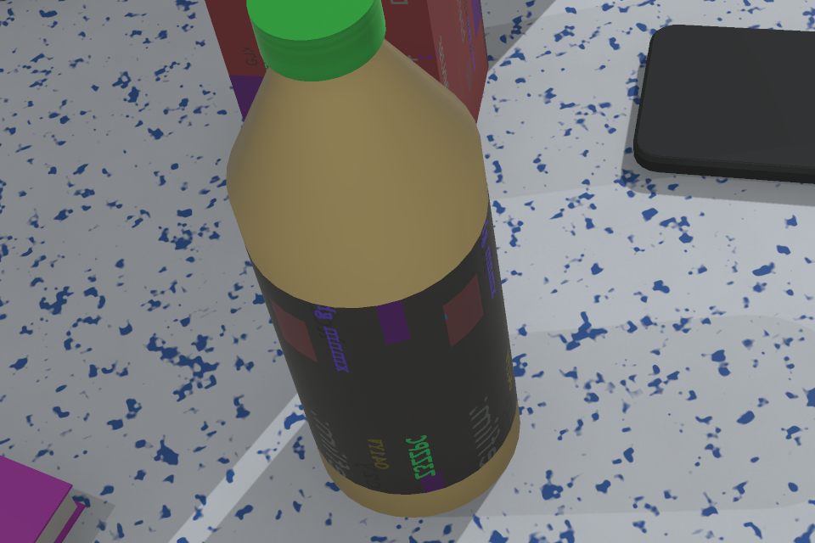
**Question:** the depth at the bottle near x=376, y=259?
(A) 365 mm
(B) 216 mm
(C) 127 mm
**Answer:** (A)

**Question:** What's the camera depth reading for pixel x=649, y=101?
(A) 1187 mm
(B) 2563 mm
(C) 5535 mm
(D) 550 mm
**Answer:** (D)

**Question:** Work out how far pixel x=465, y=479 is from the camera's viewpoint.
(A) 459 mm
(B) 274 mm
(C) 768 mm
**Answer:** (A)

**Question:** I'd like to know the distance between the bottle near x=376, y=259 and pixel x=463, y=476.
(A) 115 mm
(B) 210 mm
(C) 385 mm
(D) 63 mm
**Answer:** (A)

